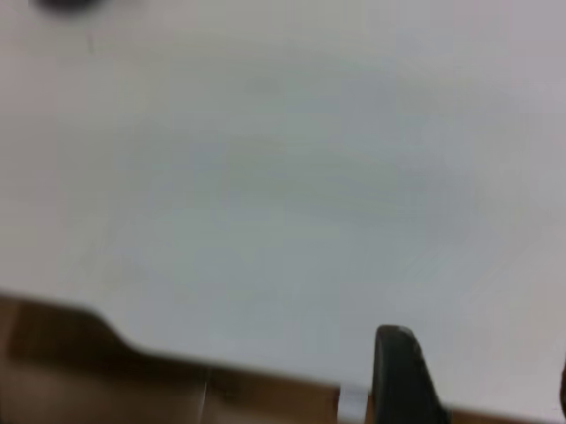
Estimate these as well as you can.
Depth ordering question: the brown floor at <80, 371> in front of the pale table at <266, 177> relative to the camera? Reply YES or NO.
NO.
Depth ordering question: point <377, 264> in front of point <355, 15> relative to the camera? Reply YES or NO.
YES.
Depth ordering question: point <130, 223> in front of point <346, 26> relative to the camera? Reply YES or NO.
YES.
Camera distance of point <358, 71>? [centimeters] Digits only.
52.9
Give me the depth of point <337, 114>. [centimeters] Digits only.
51.3
